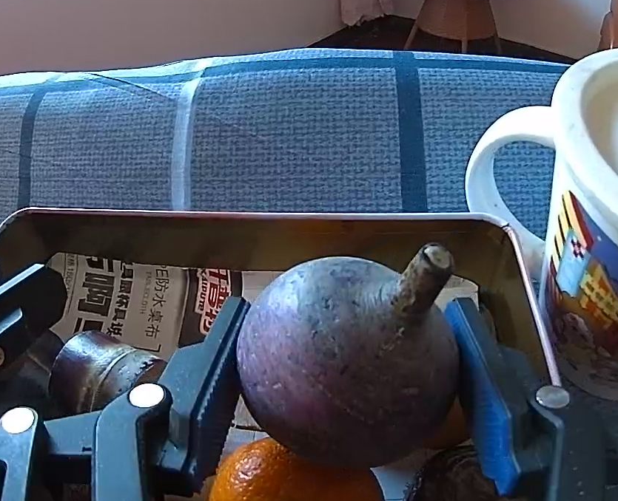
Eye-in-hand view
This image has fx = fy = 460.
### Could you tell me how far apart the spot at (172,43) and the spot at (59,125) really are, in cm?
139.9cm.

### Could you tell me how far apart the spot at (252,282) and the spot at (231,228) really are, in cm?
2.9cm.

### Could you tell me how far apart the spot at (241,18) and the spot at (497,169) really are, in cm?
171.6cm.

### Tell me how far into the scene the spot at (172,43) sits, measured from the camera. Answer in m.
1.409m.

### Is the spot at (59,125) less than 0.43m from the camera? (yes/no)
Yes.

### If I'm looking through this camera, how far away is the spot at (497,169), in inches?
6.6in.

